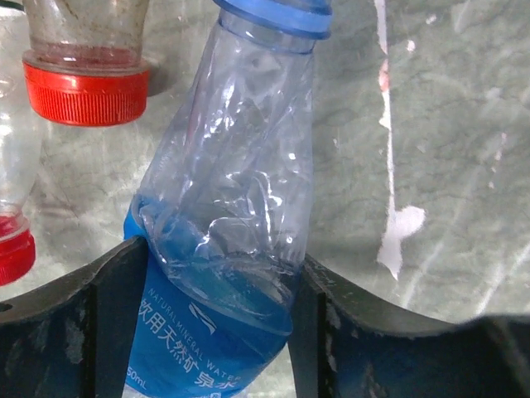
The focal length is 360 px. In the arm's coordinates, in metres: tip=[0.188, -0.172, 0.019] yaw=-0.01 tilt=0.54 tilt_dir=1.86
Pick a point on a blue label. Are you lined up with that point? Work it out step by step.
Blue label: at (202, 354)
Spot straight below the gripper: (212, 243)
Error right in the picture ~ 0.003 m
Error up in the picture ~ -0.030 m
Picture right, in the arm's axes = (cos(yaw), sin(yaw)) = (cos(-0.01), sin(-0.01)) = (1.000, -0.010)
Picture up, in the arm's axes = (-sin(yaw), cos(yaw)) = (0.010, 1.000)
Move = error right * picture right + error up * picture up = 0.003 * (1.000, -0.010) + (-0.030) * (0.010, 1.000) = (0.003, -0.030) m
Goal = tip + move = (0.188, -0.172) + (0.003, -0.030) = (0.191, -0.202) m
Distance to move = sqrt(0.003**2 + (-0.030)**2) = 0.030 m
Lined up (within 0.02 m)? 0.030 >= 0.02, so no
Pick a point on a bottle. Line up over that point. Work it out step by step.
Bottle: at (219, 211)
Spot straight below the gripper: (212, 243)
Error right in the picture ~ 0.007 m
Error up in the picture ~ 0.022 m
Picture right, in the arm's axes = (cos(yaw), sin(yaw)) = (cos(-0.01), sin(-0.01)) = (1.000, -0.010)
Picture up, in the arm's axes = (-sin(yaw), cos(yaw)) = (0.010, 1.000)
Move = error right * picture right + error up * picture up = 0.007 * (1.000, -0.010) + 0.022 * (0.010, 1.000) = (0.007, 0.022) m
Goal = tip + move = (0.188, -0.172) + (0.007, 0.022) = (0.195, -0.150) m
Distance to move = sqrt(0.007**2 + 0.022**2) = 0.023 m
Already lined up (within 0.02 m)? 0.023 >= 0.02, so no
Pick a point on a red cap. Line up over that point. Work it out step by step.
Red cap: at (87, 101)
Spot straight below the gripper: (212, 243)
Error right in the picture ~ -0.035 m
Error up in the picture ~ 0.058 m
Picture right, in the arm's axes = (cos(yaw), sin(yaw)) = (cos(-0.01), sin(-0.01)) = (1.000, -0.010)
Picture up, in the arm's axes = (-sin(yaw), cos(yaw)) = (0.010, 1.000)
Move = error right * picture right + error up * picture up = -0.035 * (1.000, -0.010) + 0.058 * (0.010, 1.000) = (-0.034, 0.058) m
Goal = tip + move = (0.188, -0.172) + (-0.034, 0.058) = (0.154, -0.114) m
Distance to move = sqrt((-0.034)**2 + 0.058**2) = 0.067 m
Already lined up (within 0.02 m)? 0.067 >= 0.02, so no
